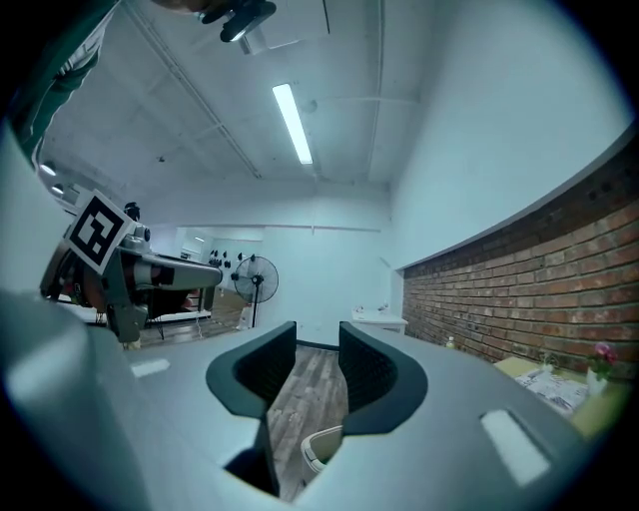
depth of the spot at pixel 213,206
Report lengths in metres. Roughly is fine.
3.4 metres

How far does the spot at pixel 322,296 lie from the point of view of this shot? Report lengths in metres. Roughly is fine.
2.4 metres

From where the camera is, is the spot at pixel 208,253 the more distant one compared to the spot at pixel 350,230? Answer yes or no.
yes

